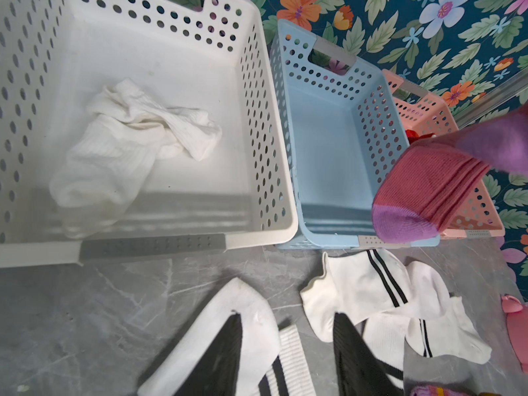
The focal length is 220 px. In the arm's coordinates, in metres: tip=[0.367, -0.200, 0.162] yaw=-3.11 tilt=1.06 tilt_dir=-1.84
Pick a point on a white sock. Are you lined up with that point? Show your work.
White sock: at (237, 299)
Where the gripper would land if lowered straight down: (218, 329)
Offset right in the image: about 0.009 m
Offset up in the image: about 0.024 m
Image right, in the arm's axes = (cos(yaw), sin(yaw)) = (cos(-3.11), sin(-3.11)) = (-1.000, -0.032)
Image up, in the arm's axes = (-sin(yaw), cos(yaw)) = (0.032, -1.000)
Move = offset right * image right + offset up * image up = 0.009 * (-1.000, -0.032) + 0.024 * (0.032, -1.000) = (-0.008, -0.024) m
Target = tip + move = (0.367, -0.200) + (-0.008, -0.024) = (0.359, -0.224) m
Length of the move = sqrt((-0.008)^2 + (-0.024)^2) = 0.025 m
Lined up (within 0.02 m)? 0.025 >= 0.02, so no
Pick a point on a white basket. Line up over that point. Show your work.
White basket: at (63, 47)
Where the gripper would land if lowered straight down: (218, 329)
Offset right in the image: about -0.200 m
Offset up in the image: about 0.238 m
Image right, in the arm's axes = (cos(yaw), sin(yaw)) = (cos(-3.11), sin(-3.11)) = (-1.000, -0.032)
Image up, in the arm's axes = (-sin(yaw), cos(yaw)) = (0.032, -1.000)
Move = offset right * image right + offset up * image up = -0.200 * (-1.000, -0.032) + 0.238 * (0.032, -1.000) = (0.208, -0.232) m
Target = tip + move = (0.367, -0.200) + (0.208, -0.232) = (0.575, -0.432) m
Length of the move = sqrt(0.208^2 + (-0.232)^2) = 0.312 m
Lined up to begin with (within 0.02 m)? 0.312 >= 0.02, so no
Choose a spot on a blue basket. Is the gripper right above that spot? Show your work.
Blue basket: at (345, 135)
Where the gripper would land if lowered straight down: (218, 329)
Offset right in the image: about 0.179 m
Offset up in the image: about 0.295 m
Image right, in the arm's axes = (cos(yaw), sin(yaw)) = (cos(-3.11), sin(-3.11)) = (-1.000, -0.032)
Image up, in the arm's axes = (-sin(yaw), cos(yaw)) = (0.032, -1.000)
Move = offset right * image right + offset up * image up = 0.179 * (-1.000, -0.032) + 0.295 * (0.032, -1.000) = (-0.170, -0.301) m
Target = tip + move = (0.367, -0.200) + (-0.170, -0.301) = (0.197, -0.501) m
Length of the move = sqrt((-0.170)^2 + (-0.301)^2) = 0.346 m
Lined up (within 0.02 m)? 0.346 >= 0.02, so no
